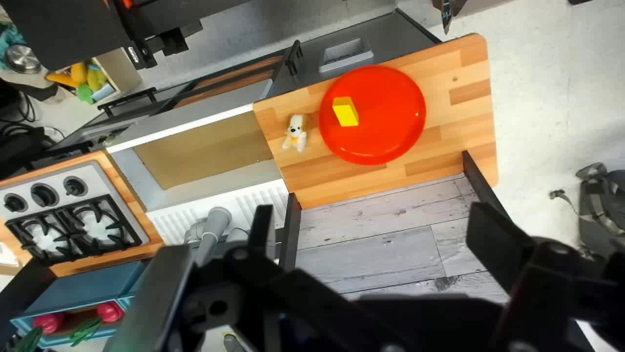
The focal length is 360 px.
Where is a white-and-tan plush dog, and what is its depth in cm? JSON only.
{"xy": [296, 135], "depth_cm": 62.7}
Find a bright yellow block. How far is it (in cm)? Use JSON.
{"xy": [343, 108], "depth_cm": 56.9}
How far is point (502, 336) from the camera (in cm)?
7.4
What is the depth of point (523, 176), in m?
1.358
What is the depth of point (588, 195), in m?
1.298
